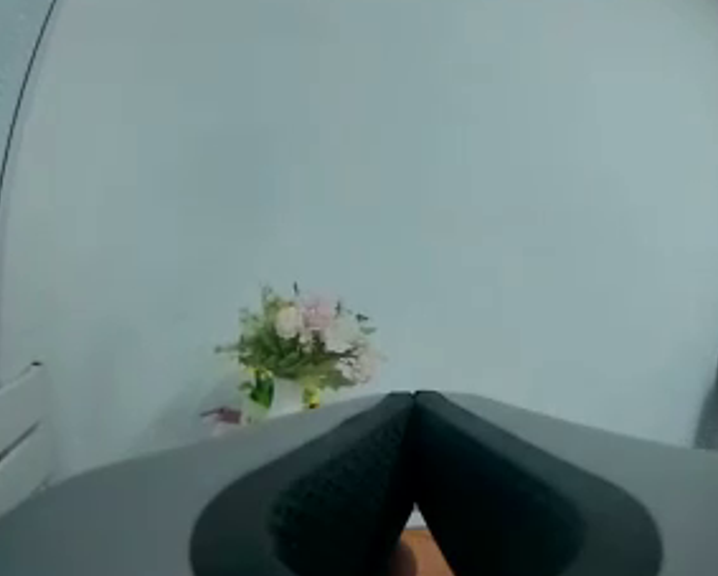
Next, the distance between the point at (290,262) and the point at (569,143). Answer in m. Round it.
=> Approx. 0.88m
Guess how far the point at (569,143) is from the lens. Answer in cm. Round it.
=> Approx. 99cm
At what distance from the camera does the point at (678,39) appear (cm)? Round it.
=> Approx. 99cm
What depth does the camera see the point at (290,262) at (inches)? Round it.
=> Approx. 37in
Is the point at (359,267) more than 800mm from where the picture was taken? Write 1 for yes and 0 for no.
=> 1
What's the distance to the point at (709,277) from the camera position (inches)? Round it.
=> Approx. 45in
